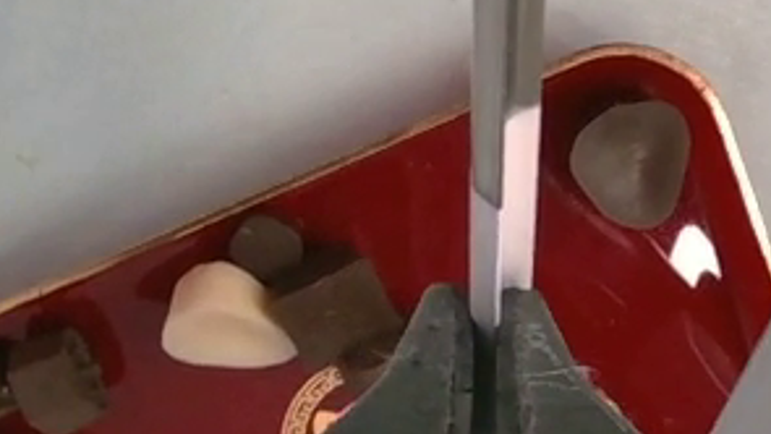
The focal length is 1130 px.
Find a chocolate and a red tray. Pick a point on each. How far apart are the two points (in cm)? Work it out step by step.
Chocolate: at (53, 375), depth ≈ 28.6 cm
Red tray: at (662, 301), depth ≈ 32.0 cm
Offset in the image plane ≈ 16.1 cm
Depth offset = 32.0 - 28.6 = 3.4 cm
Total distance = sqrt(offset in the image plane^2 + depth offset^2) = sqrt(16.1^2 + 3.4^2) = 16.5 cm
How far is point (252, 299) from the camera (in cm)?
28.9
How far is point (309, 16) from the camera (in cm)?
29.0
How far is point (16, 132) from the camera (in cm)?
28.9
